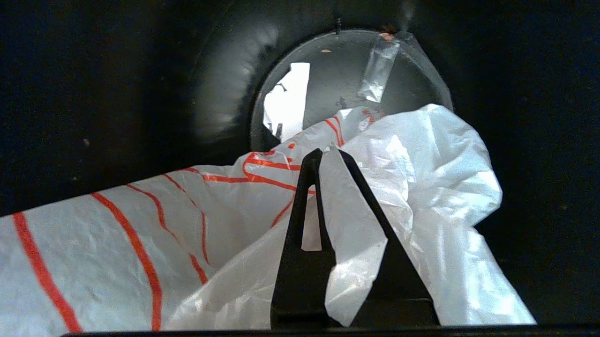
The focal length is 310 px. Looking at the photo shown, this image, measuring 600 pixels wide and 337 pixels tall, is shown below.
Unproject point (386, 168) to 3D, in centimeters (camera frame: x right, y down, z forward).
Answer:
(4.2, -0.2, 14.4)

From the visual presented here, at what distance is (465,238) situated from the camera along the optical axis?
12.3 cm

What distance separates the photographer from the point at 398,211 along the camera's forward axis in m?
0.131

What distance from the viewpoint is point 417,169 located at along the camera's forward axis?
0.146 m

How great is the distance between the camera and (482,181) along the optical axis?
0.143 m

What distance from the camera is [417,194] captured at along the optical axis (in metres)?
0.142

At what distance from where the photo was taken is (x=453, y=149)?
150 mm

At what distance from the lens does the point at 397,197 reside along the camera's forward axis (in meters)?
0.133

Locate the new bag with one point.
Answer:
[197, 220]

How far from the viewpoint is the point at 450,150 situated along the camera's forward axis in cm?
15.0

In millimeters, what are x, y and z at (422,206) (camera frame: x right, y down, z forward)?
(56, 15, 138)
